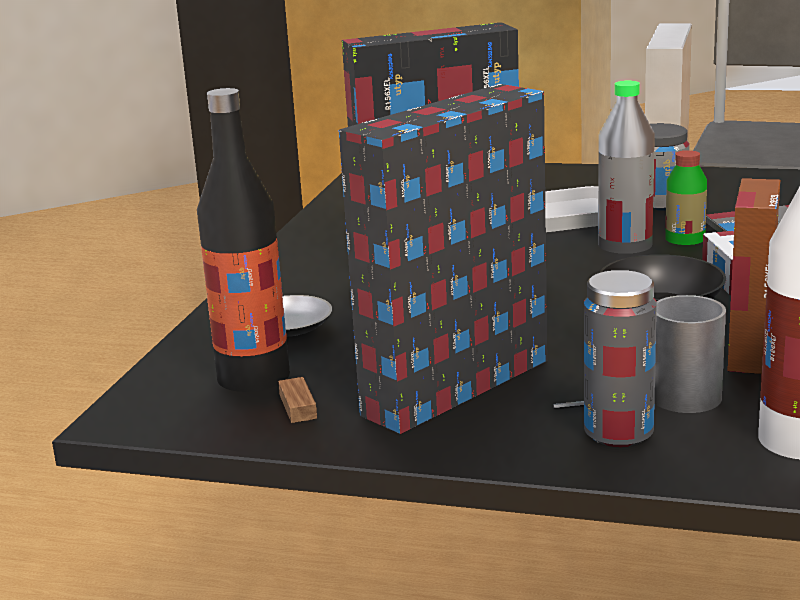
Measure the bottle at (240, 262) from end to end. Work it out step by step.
Real span ≈ 30.6 cm
Endpoints: (223, 88), (253, 390)
Apparent span = √((253 − 223)² + (390 − 88)²) = 303 px
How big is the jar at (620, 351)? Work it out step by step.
Real span ≈ 15.8 cm
Endpoints: (620, 270), (620, 446)
Apparent span = 446 − 270 = 176 px
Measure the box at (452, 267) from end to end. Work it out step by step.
Real span ≈ 29.1 cm
Endpoints: (440, 101), (462, 402)
Apparent span = √((462 − 440)² + (402 − 101)²) = 302 px
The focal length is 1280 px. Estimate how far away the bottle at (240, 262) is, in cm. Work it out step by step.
Distance = focal length × real span ÷ apparent span = 1280 × 30.6 ÷ 303 = 129.3 cm
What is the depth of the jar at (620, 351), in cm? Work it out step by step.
Distance = focal length × real span ÷ apparent span = 1280 × 15.8 ÷ 176 = 114.9 cm
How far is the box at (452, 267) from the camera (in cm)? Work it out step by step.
Distance = focal length × real span ÷ apparent span = 1280 × 29.1 ÷ 302 = 123.3 cm
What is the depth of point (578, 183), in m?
1.891
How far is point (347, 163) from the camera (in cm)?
113.5
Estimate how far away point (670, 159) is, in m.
1.723
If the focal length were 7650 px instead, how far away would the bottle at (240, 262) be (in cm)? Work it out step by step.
Distance = focal length × real span ÷ apparent span = 7650 × 30.6 ÷ 303 = 772.6 cm
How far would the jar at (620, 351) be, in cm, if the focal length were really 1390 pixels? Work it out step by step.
Distance = focal length × real span ÷ apparent span = 1390 × 15.8 ÷ 176 = 124.8 cm
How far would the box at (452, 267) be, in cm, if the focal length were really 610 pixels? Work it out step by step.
Distance = focal length × real span ÷ apparent span = 610 × 29.1 ÷ 302 = 58.8 cm
